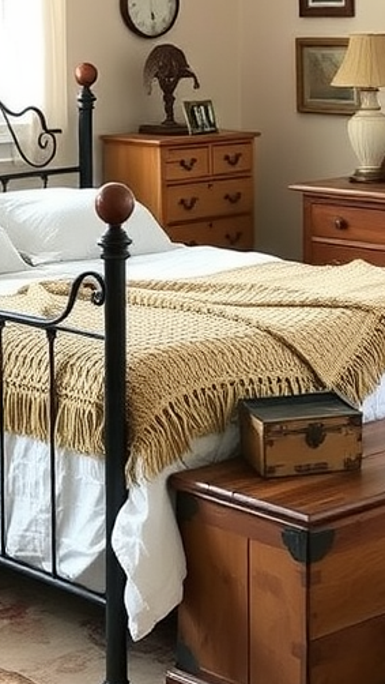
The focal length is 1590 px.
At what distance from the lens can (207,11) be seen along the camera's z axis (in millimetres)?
6438

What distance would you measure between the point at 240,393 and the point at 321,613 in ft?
1.90

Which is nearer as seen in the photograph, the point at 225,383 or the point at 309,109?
the point at 225,383

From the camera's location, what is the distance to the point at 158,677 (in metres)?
3.64

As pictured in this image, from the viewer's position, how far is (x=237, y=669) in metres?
3.37

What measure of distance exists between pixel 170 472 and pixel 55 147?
8.58ft

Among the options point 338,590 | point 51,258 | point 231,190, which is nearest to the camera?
point 338,590

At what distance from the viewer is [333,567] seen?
323 cm

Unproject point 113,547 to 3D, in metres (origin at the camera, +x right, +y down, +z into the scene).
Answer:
(-0.17, 0.43, 3.41)

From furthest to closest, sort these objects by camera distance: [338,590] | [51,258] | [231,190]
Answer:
[231,190] → [51,258] → [338,590]

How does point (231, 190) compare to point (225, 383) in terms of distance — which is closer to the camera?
point (225, 383)

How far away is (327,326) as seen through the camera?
3881 mm

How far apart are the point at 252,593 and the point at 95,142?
9.99 feet

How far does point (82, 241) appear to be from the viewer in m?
5.01

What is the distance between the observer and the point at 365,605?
333 centimetres

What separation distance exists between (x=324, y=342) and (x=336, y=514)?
687 mm

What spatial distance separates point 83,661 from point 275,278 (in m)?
1.33

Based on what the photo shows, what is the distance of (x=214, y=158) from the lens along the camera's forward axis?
6012 millimetres

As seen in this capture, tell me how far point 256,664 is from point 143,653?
1.75 feet

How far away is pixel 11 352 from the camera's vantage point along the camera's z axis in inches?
148

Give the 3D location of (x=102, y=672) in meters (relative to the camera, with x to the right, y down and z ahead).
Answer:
(-0.20, 0.75, 3.66)

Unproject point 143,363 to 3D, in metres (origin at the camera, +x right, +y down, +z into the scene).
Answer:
(-0.11, 0.05, 3.51)

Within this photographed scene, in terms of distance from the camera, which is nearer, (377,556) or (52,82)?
(377,556)
